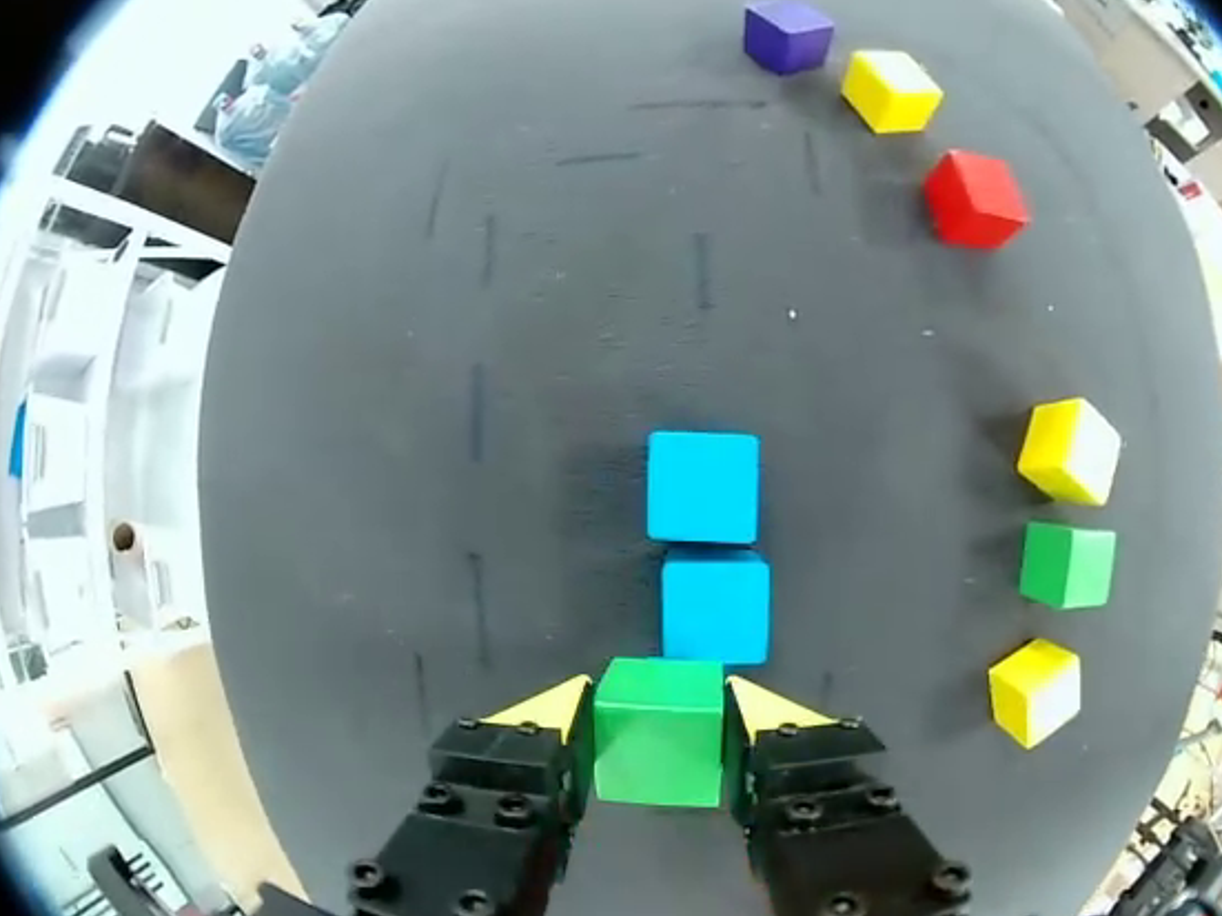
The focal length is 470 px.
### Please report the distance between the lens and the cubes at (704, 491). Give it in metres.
0.13 m

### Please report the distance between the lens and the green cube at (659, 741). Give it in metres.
0.10 m

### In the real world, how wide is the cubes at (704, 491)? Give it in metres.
0.03 m

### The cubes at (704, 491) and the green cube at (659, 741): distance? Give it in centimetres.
7 cm

